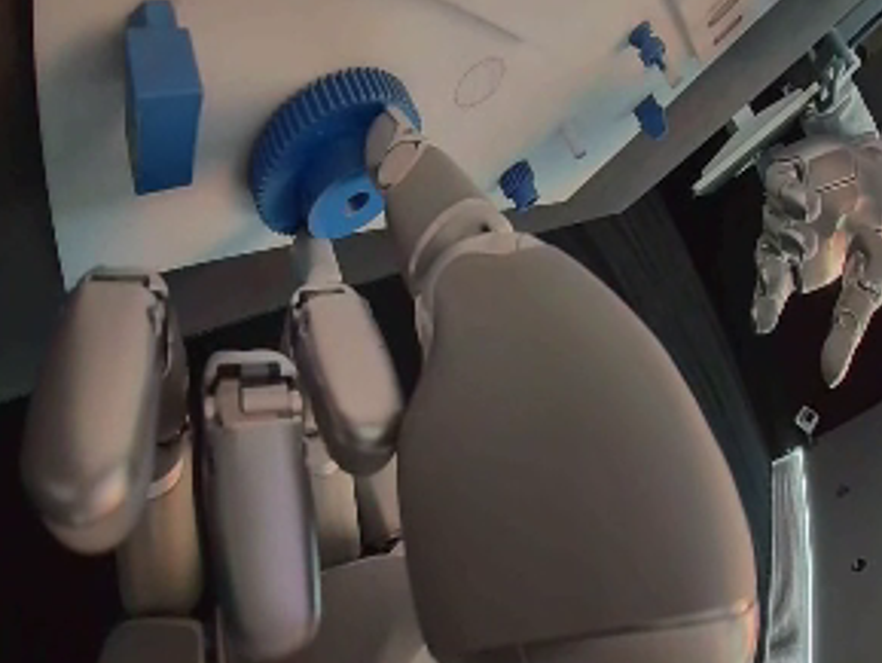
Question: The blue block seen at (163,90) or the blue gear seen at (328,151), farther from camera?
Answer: The blue gear, it's more distant.

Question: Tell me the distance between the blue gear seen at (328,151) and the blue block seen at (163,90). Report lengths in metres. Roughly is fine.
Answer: approx 0.06 metres

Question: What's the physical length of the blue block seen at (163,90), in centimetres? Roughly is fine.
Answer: It comes to about 3 centimetres.

